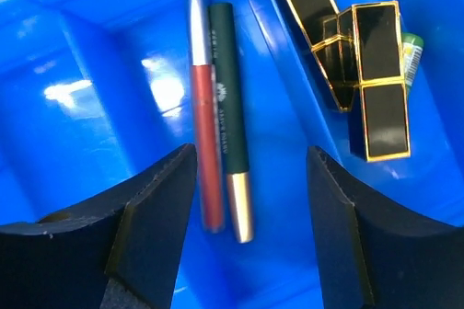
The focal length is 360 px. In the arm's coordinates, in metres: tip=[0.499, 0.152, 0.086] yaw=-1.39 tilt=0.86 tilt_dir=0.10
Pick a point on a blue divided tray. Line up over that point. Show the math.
Blue divided tray: at (76, 86)
Going straight down, the gripper lands at: (245, 140)
Gap right in the image ≈ -0.093 m
Gap up in the image ≈ 0.029 m
Image right, in the arm's axes = (cos(yaw), sin(yaw)) = (cos(-1.39), sin(-1.39)) = (0.180, -0.984)
Image up, in the arm's axes = (-sin(yaw), cos(yaw)) = (0.984, 0.180)
Move = gap right × image right + gap up × image up = -0.093 × (0.180, -0.984) + 0.029 × (0.984, 0.180) = (0.012, 0.097) m
Target = tip + move = (0.499, 0.152) + (0.012, 0.097) = (0.511, 0.249) m
Distance to move = √(0.012² + 0.097²) = 0.098 m
Lined up to begin with (within 0.02 m)? 0.098 ≥ 0.02, so no
